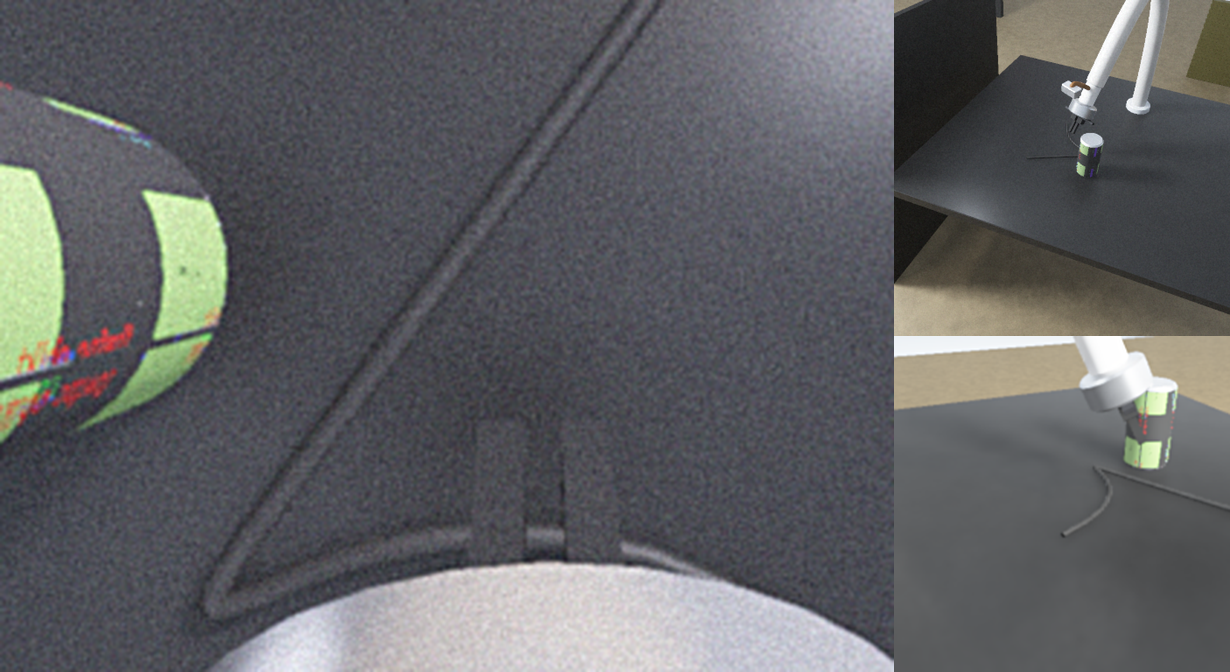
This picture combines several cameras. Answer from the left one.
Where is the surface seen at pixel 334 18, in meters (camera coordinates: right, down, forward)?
(-0.025, -0.071, 0.218)

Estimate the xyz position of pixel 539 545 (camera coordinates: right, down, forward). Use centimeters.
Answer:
(2.1, 4.8, 22.0)

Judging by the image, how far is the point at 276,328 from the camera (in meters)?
0.23

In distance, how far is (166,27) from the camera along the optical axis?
22.0cm

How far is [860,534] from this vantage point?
22.2 cm

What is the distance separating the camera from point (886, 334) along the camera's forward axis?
218 millimetres

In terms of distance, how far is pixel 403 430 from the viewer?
0.739ft

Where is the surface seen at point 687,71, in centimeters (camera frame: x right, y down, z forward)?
(5.5, -6.0, 21.5)

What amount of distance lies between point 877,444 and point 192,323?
0.513ft

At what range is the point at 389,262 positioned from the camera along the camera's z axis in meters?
0.22

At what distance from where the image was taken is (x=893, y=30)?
0.695 feet

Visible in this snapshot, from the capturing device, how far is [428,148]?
0.22m

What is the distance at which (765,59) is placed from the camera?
0.21 meters
